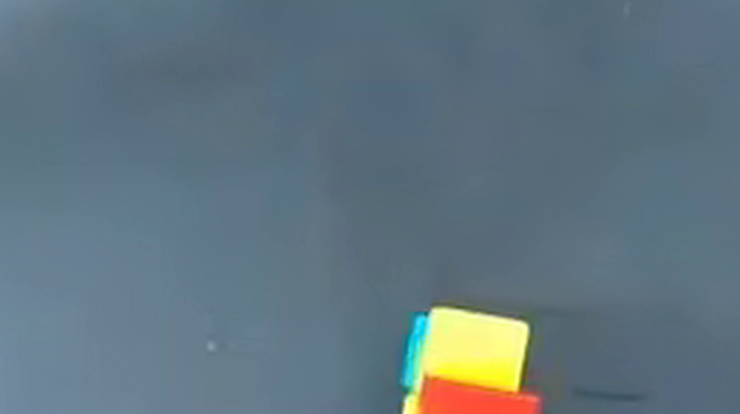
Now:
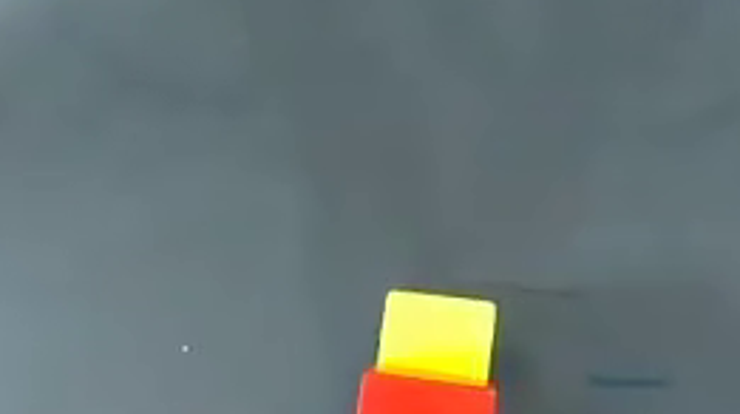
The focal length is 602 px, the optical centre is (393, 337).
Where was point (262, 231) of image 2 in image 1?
[288, 242]
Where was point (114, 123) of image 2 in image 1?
[145, 125]
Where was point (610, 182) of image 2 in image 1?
[609, 219]
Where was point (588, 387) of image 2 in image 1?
[578, 400]
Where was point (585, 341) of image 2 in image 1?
[578, 360]
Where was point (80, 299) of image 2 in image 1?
[103, 294]
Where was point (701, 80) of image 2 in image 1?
[695, 130]
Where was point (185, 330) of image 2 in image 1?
[209, 331]
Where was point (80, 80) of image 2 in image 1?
[111, 80]
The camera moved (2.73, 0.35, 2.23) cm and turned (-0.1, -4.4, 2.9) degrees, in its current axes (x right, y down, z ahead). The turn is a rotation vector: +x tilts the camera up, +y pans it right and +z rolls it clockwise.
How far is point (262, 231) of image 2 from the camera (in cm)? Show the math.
Same point in image 1: (288, 242)
Lens distortion: small
Corrected for the turn = (288, 242) rotated by (0.1, 4.4, -2.9) degrees = (330, 246)
Parallax in x = 330 - 262 = 68 px
Pixels from centre = 330 - 393 = -63 px
Depth = (focal length × move right - pixels from centre × move ahead) / parallax = (602 × 2.73 - (-63) × 2.23) / 68 = (1643.46 - (-140.49)) / 68 = 1783.95 / 68 = 26.2 cm
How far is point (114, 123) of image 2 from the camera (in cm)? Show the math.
Same point in image 1: (145, 125)
Lens distortion: too large to triangulate
Depth ≈ 26.1 cm
